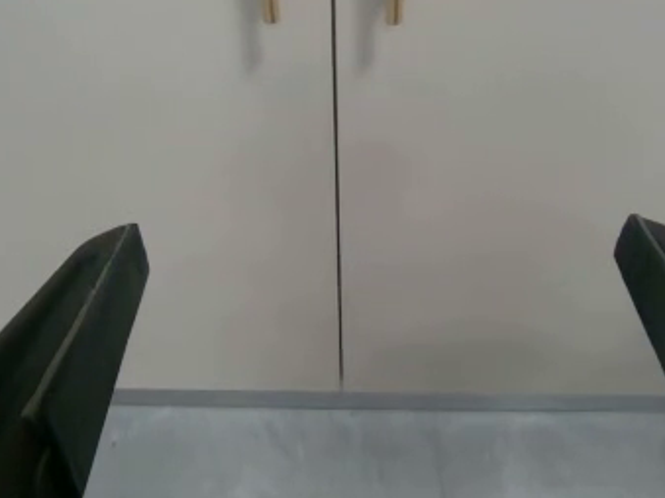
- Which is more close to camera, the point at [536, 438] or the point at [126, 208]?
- The point at [126, 208].
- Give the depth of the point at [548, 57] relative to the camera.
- 17.7 inches.
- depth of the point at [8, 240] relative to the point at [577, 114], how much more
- 4.1 inches.
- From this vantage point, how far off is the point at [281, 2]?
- 16.8 inches.
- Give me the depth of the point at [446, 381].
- 27.9 inches.
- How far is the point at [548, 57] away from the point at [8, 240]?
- 19.1 inches.
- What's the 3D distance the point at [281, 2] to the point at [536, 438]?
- 24.4 inches.
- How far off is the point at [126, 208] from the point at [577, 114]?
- 14.8 inches.
